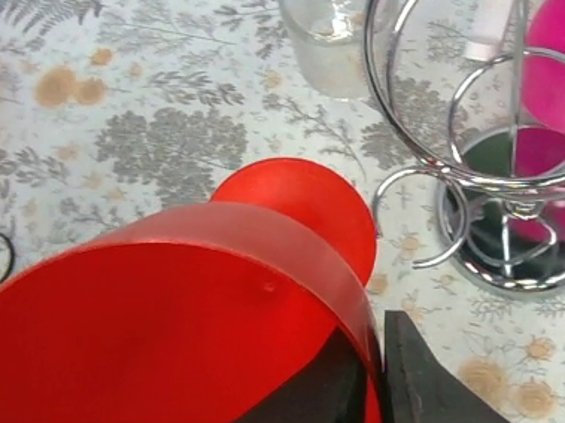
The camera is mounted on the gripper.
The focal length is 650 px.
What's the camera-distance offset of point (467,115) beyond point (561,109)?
133 mm
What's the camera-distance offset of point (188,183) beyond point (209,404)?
446 mm
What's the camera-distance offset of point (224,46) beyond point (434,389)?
556 mm
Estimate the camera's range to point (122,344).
157 mm
